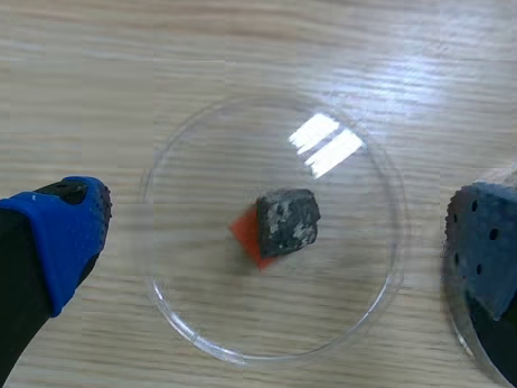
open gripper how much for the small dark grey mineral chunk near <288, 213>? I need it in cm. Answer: I'd estimate 2.0 cm.
